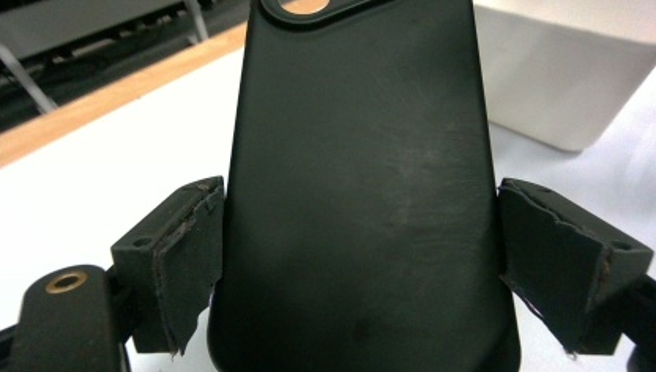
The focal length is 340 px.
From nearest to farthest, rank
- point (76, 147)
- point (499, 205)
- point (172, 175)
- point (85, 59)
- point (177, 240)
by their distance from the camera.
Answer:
point (177, 240) → point (499, 205) → point (172, 175) → point (76, 147) → point (85, 59)

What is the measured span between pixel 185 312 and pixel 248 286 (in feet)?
0.053

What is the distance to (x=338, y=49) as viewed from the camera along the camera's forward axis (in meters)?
0.093

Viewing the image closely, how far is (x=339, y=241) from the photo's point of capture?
0.084 meters

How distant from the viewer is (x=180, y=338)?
0.070 meters

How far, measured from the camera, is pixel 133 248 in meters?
0.061

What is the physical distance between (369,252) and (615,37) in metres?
0.229

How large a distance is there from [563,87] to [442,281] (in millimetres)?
233

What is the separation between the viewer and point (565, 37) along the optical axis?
22.2 centimetres

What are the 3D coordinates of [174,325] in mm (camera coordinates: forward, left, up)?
(67, 30, -27)

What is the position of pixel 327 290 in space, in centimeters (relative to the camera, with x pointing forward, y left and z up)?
(8.2, 0.0, -2.5)

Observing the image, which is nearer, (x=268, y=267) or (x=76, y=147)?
(x=268, y=267)

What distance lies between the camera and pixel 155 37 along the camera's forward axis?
6.225 ft

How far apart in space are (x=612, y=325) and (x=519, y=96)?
0.803ft

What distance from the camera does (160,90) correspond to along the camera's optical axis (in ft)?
1.211

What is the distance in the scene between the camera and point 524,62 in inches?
9.84

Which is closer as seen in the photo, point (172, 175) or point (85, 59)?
point (172, 175)

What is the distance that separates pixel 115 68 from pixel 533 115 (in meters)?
1.948

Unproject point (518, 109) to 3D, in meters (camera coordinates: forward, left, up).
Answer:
(0.276, -0.154, 0.062)

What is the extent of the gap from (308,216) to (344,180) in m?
0.013

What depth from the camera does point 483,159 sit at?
88 mm

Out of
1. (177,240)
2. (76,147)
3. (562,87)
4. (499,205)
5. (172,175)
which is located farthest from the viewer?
(76,147)

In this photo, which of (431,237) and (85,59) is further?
(85,59)
